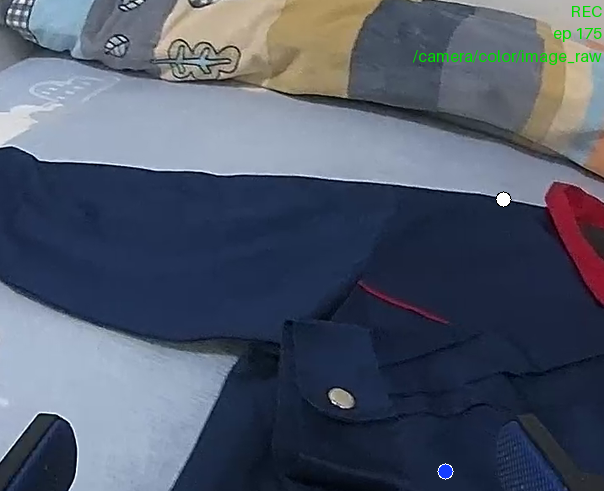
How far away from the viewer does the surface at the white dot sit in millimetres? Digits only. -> 470
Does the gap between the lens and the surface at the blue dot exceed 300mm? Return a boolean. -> false
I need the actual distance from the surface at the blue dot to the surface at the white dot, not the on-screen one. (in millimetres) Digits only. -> 308
